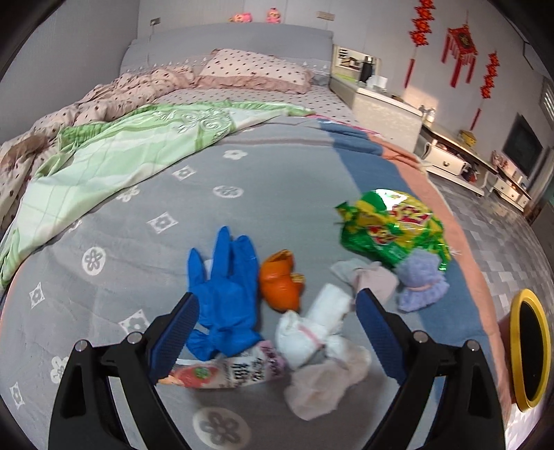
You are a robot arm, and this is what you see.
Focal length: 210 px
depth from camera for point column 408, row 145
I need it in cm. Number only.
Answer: 100.7
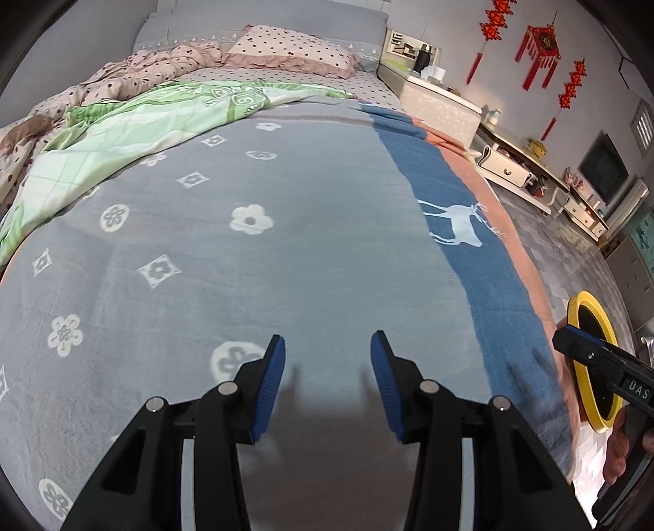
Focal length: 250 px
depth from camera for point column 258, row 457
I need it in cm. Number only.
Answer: 12.8
